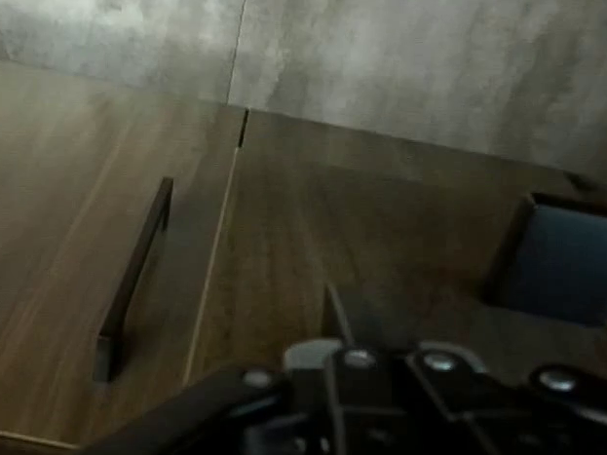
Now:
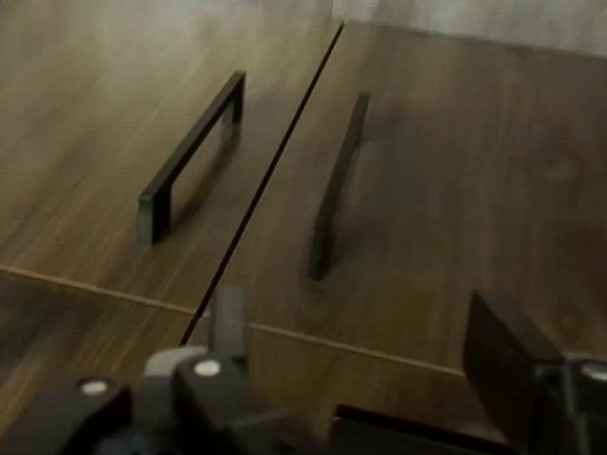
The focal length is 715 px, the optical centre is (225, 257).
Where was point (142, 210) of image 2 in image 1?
[100, 349]
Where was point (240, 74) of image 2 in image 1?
[168, 181]
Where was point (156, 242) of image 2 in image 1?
[112, 378]
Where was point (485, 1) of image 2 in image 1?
[372, 94]
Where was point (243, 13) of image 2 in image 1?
[146, 98]
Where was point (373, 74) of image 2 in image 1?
[285, 170]
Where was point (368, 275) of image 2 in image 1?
hidden
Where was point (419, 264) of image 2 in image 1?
hidden
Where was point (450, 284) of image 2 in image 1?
hidden
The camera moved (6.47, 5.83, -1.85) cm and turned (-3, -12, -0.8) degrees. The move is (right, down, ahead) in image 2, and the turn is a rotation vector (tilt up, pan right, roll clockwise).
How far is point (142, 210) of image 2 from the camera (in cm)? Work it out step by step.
Match in image 1: (100, 349)
Lens distortion: small
Without the rotation = (100, 349) rotated by (3, 12, 0.8) degrees = (250, 309)
Shift in x = 250 - 142 = 108 px
Pixels from centre = 250 - 225 = 25 px
Depth = (focal length * move right - pixels from centre * move ahead) / shift = (715 * 6.47 - 25 * (-1.85)) / 108 = (4626.05 - (-46.25)) / 108 = 4672.3 / 108 = 43.3 cm
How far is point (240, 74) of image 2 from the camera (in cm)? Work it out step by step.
Match in image 1: (168, 181)
Lens distortion: small
Without the rotation = (168, 181) rotated by (3, 12, 0.8) degrees = (320, 142)
Shift in x = 320 - 240 = 80 px
Pixels from centre = 320 - 225 = 95 px
Depth = (focal length * move right - pixels from centre * move ahead) / shift = (715 * 6.47 - 95 * (-1.85)) / 80 = (4626.05 - (-175.75)) / 80 = 4801.8 / 80 = 60.0 cm
